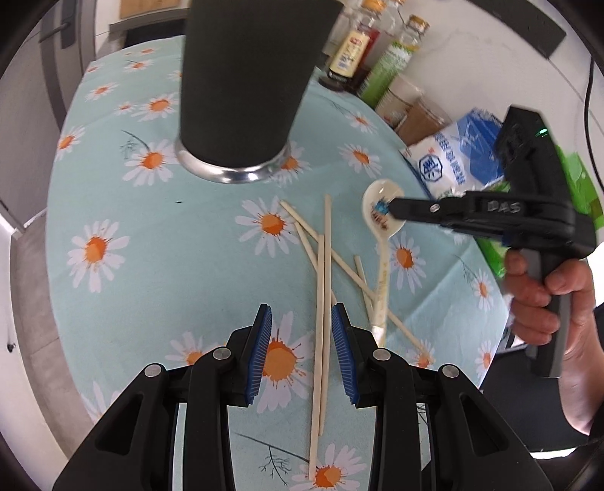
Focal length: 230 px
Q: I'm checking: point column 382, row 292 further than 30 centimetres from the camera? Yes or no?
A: no
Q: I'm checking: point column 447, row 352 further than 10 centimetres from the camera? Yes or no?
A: yes
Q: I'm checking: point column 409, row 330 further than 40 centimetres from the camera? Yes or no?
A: no
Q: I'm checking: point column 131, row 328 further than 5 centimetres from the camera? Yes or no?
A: yes
